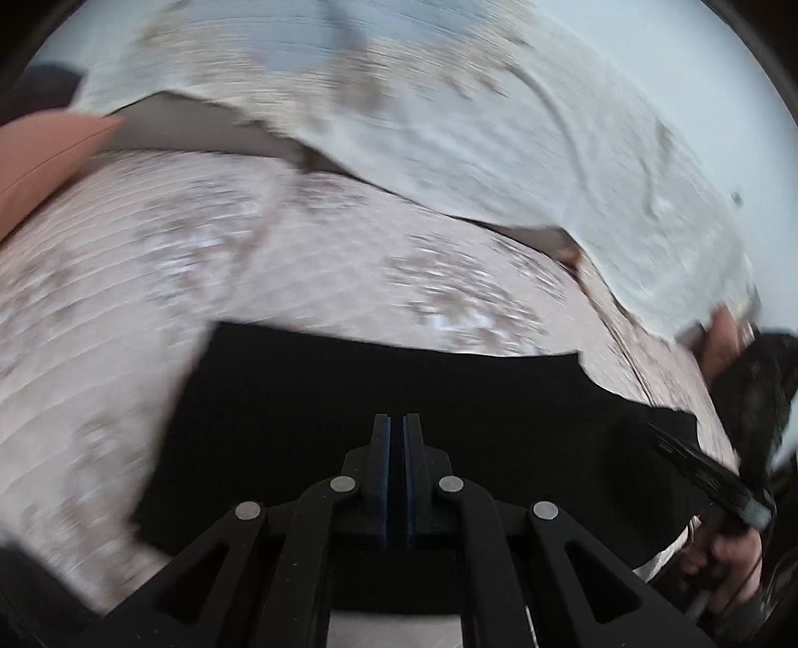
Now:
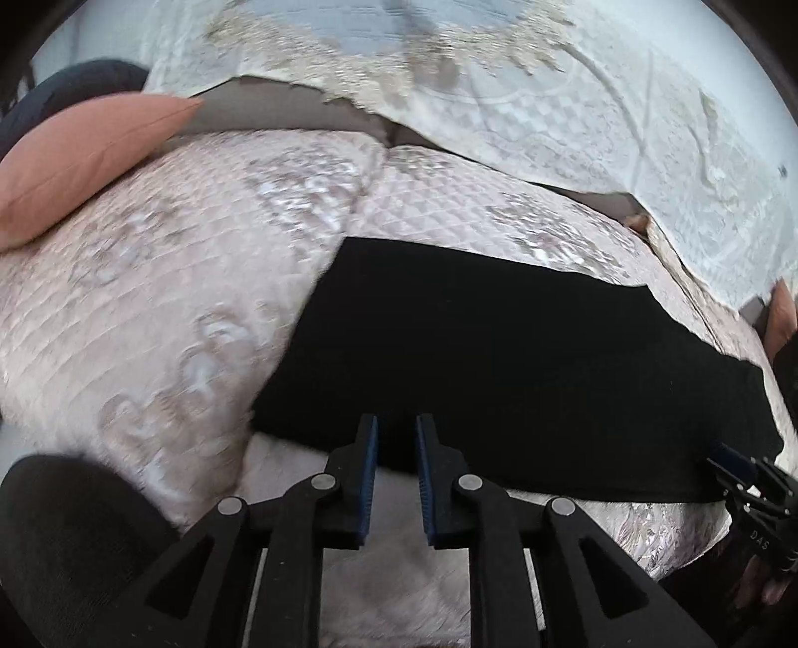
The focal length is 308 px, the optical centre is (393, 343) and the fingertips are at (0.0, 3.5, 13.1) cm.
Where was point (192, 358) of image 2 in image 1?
[80, 469]
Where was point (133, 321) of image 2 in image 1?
[32, 424]
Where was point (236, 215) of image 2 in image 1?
[119, 284]
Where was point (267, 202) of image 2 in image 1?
[150, 264]
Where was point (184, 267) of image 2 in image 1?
[67, 359]
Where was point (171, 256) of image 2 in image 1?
[58, 343]
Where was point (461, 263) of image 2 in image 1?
[331, 354]
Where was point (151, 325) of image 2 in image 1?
[45, 431]
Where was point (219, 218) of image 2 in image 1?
[103, 289]
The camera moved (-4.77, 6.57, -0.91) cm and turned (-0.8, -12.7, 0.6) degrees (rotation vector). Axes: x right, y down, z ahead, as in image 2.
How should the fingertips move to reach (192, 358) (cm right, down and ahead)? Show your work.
In image 1: (80, 469)
Lens distortion: too large to triangulate
Depth by eye ≈ 14.2 cm
Right of the camera ≈ -11.0 cm
Down from the camera ≈ 0.8 cm
Offset = (right, down, depth) - fingertips = (-11.0, 0.8, 14.2) - (0.0, 3.5, 13.1) = (-11.0, -2.7, 1.1) cm
Between the fingers? no
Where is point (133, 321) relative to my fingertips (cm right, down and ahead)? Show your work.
In image 1: (32, 424)
Lens distortion: too large to triangulate
Depth by eye ≈ 13.6 cm
Right of the camera ≈ -15.7 cm
Down from the camera ≈ -1.3 cm
Offset = (right, down, depth) - fingertips = (-15.7, -1.3, 13.6) - (0.0, 3.5, 13.1) = (-15.7, -4.8, 0.5) cm
Between the fingers? no
